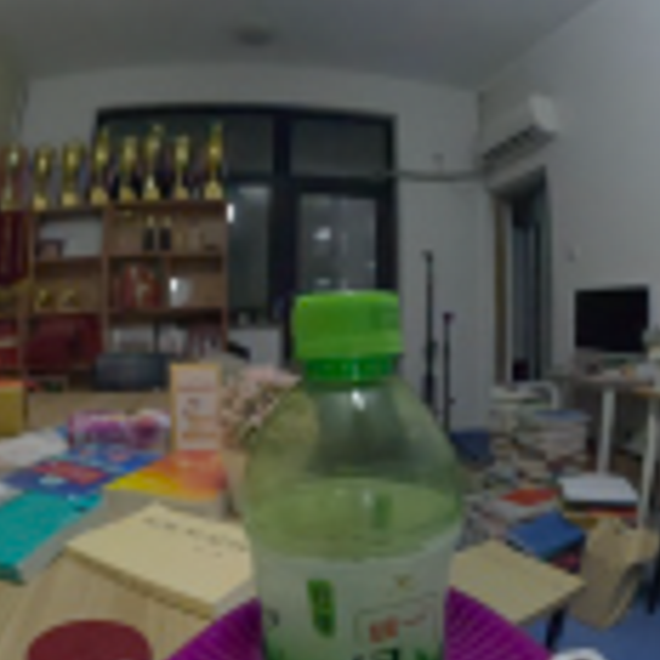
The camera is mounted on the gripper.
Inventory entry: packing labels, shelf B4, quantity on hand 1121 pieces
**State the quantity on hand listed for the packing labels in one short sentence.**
The quantity on hand is 1121 pieces.

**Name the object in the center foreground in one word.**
Bottle

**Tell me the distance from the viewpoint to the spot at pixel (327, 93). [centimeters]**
355 centimetres.

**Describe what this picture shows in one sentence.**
A green-capped plastic bottle stands close to the camera in a cluttered room with books, a shelf topped with gold trophies, and a dark window behind it.

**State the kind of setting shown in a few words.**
A cluttered indoor room

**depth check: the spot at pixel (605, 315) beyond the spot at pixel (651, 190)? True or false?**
True.

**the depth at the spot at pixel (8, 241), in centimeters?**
277 centimetres.

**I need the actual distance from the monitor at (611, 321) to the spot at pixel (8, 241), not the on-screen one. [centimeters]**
367 centimetres.

